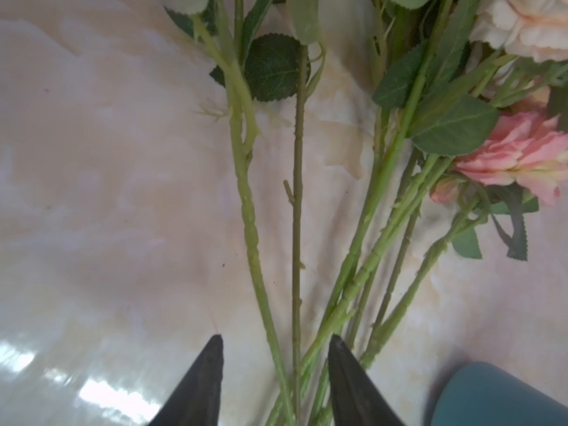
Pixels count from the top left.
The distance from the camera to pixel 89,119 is 94 millimetres.
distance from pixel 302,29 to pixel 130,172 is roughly 93 millimetres
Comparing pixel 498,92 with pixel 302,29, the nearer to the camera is pixel 302,29.
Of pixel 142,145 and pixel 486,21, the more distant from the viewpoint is pixel 486,21.
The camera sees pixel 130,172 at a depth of 101 millimetres.
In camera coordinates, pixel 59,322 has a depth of 93 millimetres.
